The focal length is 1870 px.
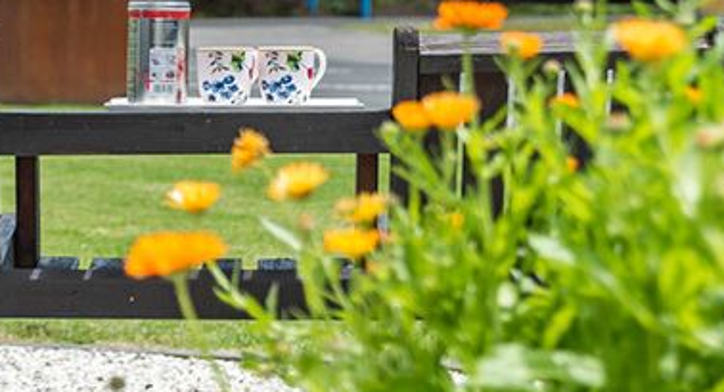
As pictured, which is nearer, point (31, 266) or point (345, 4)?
point (31, 266)

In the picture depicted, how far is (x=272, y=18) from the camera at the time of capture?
89.2 feet

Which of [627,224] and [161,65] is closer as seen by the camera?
[627,224]

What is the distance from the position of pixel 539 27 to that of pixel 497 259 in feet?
68.8

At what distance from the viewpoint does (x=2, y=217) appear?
3.84 meters

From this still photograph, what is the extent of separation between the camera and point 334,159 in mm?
9695

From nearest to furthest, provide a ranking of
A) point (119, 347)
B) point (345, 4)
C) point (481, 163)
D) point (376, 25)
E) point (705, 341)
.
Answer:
point (705, 341)
point (481, 163)
point (119, 347)
point (376, 25)
point (345, 4)

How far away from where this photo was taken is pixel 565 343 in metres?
1.93

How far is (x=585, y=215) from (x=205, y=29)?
68.8 ft

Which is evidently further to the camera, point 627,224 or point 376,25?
point 376,25

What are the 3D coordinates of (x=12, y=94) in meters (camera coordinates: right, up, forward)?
(-2.45, 0.71, 13.01)

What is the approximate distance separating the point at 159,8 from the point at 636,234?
2.37m

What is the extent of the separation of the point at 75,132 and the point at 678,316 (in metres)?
1.93

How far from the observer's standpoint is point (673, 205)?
1722mm

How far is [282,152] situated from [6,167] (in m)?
5.80

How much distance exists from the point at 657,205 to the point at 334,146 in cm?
176

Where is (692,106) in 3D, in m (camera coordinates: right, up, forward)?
(0.34, 0.09, 1.96)

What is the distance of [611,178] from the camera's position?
1789 millimetres

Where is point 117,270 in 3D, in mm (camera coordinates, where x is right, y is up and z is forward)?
(-460, -141, 3513)

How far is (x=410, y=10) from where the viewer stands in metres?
29.1

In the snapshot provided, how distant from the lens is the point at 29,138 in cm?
341

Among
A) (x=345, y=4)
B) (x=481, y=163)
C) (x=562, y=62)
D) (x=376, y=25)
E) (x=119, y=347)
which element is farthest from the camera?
(x=345, y=4)

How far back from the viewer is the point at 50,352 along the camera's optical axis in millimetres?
5139
